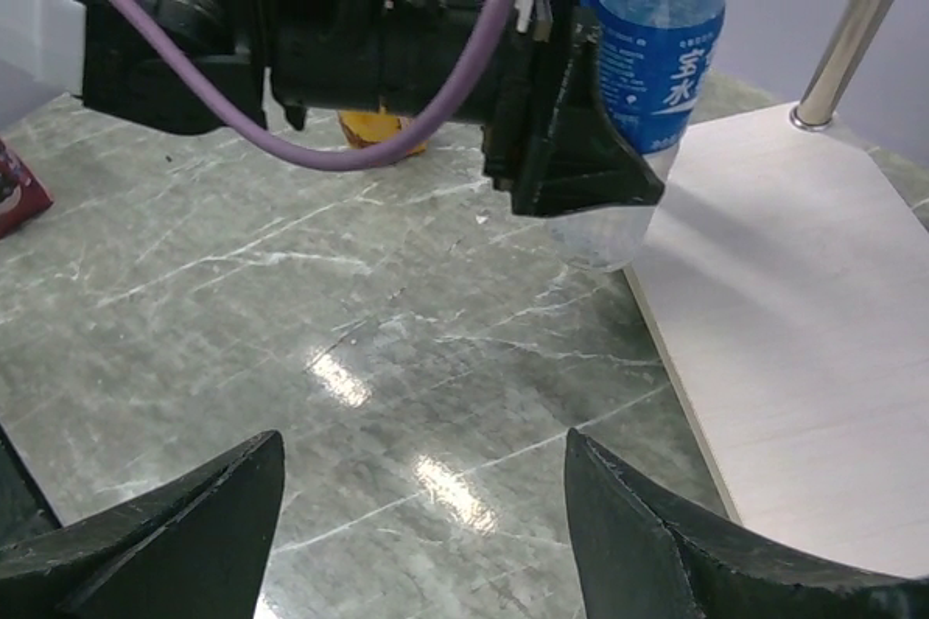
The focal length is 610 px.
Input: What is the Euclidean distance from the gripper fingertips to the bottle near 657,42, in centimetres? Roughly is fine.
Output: 23 cm
